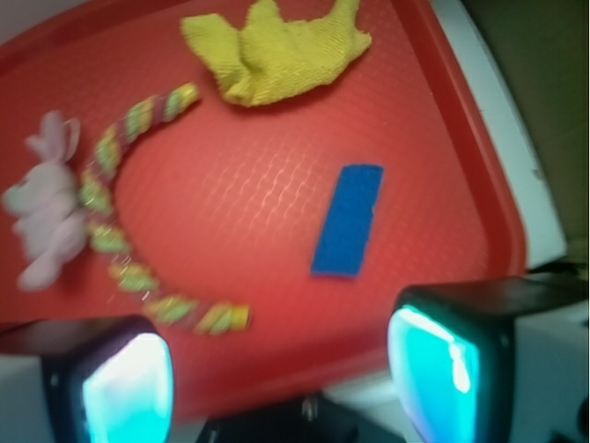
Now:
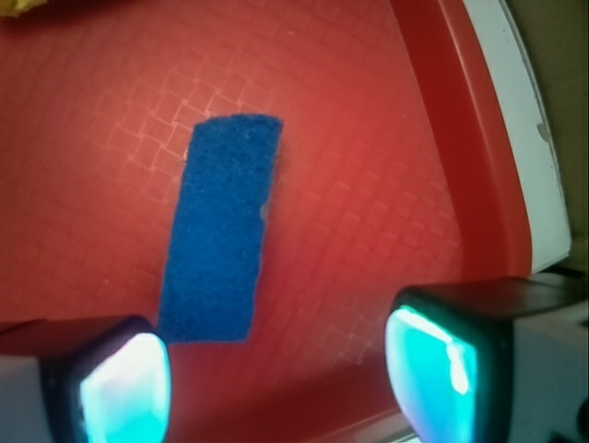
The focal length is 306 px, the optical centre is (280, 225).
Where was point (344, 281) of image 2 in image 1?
[415, 255]
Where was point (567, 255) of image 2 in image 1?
[563, 254]
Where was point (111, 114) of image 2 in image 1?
[294, 161]
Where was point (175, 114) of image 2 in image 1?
[326, 162]
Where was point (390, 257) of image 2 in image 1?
[442, 243]
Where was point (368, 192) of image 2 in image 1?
[427, 205]
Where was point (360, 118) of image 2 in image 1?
[422, 166]
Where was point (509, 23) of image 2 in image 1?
[512, 110]
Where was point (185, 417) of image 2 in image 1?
[320, 331]
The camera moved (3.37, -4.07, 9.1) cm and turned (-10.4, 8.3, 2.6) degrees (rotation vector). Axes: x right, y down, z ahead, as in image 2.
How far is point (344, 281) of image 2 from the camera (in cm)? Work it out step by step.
Match in image 1: (415, 255)
Lens distortion: small
With the camera's turn undone = (415, 255) rotated by (10.4, -8.3, -2.6) degrees = (365, 194)
Disparity in y = 194 − 281 = -87 px
Pixels from centre = 194 − 225 = -31 px
Depth = (focal length × move down − pixels from centre × move ahead) / disparity = (306 × (-4.07) − (-31) × 9.1) / (-87) = (-1245.42 − (-282.1)) / (-87) = -963.32 / (-87) = 11.1 cm
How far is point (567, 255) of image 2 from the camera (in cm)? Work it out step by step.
Match in image 1: (563, 254)
Lens distortion: too large to triangulate
Estimated depth ≈ 13.0 cm
